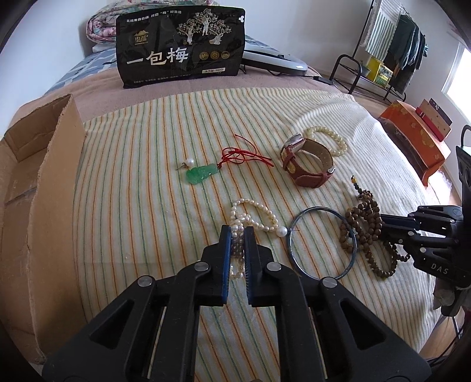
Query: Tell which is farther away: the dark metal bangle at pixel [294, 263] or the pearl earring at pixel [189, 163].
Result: pearl earring
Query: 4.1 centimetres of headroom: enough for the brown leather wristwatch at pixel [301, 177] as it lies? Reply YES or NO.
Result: YES
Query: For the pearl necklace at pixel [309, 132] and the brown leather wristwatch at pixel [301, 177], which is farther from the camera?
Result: pearl necklace
